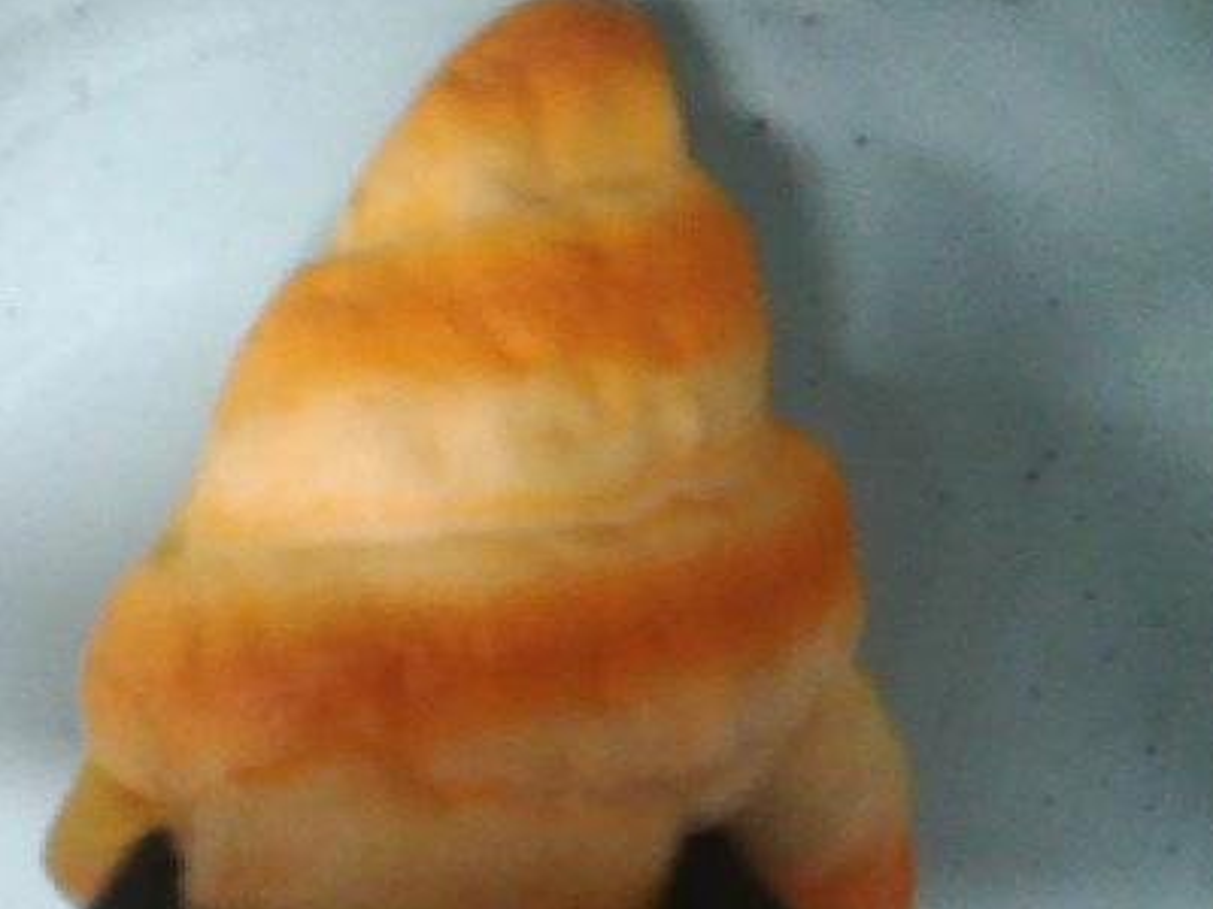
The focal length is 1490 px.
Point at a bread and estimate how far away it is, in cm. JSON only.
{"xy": [489, 613], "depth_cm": 10.9}
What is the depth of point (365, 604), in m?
0.110
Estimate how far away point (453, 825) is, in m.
0.106
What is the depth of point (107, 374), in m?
0.137
